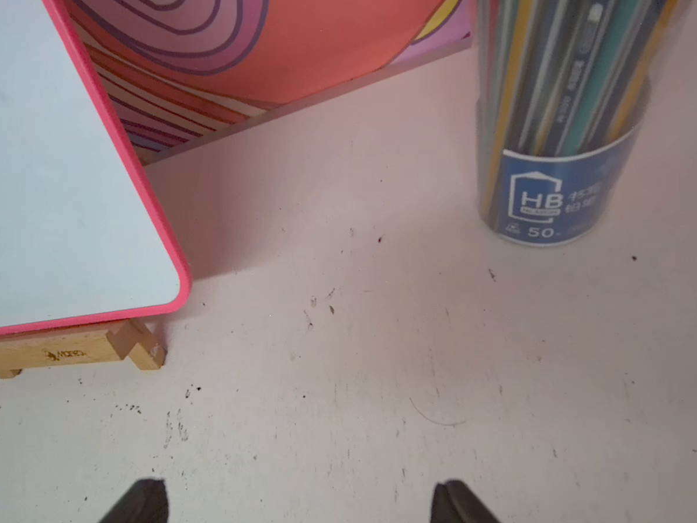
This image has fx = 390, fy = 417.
Q: The spot at pixel column 154, row 452 is how far from the camera? Report lengths in cm.
A: 23.7 cm.
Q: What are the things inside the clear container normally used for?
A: Writing and drawing.
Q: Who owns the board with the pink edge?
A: I can't tell from the photo who owns it.
Q: How long would a straight line from the spot at pixel column 527, row 254 to the pencil tube at column 564, row 82 be? Report lengths in cm.
A: 10.3 cm.
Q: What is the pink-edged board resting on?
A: The pink-edged board is resting on a small wooden stand.
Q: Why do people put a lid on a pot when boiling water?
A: A lid keeps the heat in, so the water boils sooner.
Q: Camera-to-pencil tube at column 564, row 82 range? Report lengths in cm.
A: 15.5 cm.
Q: The spot at pixel column 487, row 151 — depth? Report lengths in cm.
A: 20.4 cm.
